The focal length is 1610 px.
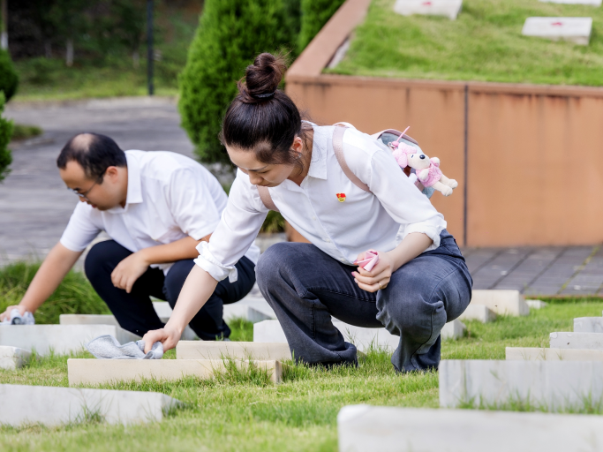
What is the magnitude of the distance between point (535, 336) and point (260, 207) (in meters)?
2.10

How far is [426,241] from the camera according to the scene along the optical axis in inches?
231

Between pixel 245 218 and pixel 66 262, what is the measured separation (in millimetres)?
2488

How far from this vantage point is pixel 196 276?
6.19 metres

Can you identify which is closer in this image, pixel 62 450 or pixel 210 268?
pixel 62 450

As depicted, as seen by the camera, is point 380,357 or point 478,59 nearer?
point 380,357

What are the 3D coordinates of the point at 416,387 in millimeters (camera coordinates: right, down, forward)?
(382, 539, 5339)

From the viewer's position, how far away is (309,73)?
1570 centimetres

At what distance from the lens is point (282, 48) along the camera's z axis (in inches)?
256

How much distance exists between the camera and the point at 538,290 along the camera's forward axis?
38.6 feet

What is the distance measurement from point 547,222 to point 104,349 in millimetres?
9712

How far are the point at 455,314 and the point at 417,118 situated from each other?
9.58 metres

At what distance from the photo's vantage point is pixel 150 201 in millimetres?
8330

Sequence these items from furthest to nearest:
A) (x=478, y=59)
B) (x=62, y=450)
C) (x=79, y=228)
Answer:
(x=478, y=59) → (x=79, y=228) → (x=62, y=450)

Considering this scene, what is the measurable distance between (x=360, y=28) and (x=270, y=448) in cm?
1469

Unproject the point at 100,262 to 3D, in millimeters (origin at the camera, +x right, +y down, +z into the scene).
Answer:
(-1065, 194, 8502)

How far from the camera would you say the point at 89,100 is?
4607 cm

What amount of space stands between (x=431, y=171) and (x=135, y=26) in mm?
55553

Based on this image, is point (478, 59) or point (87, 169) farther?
point (478, 59)

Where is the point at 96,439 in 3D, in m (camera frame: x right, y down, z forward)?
(-0.54, 0.56, 4.24)

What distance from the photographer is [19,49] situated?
59.4 metres

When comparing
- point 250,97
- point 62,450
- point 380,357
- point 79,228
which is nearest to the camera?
point 62,450

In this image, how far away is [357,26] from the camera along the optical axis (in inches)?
726
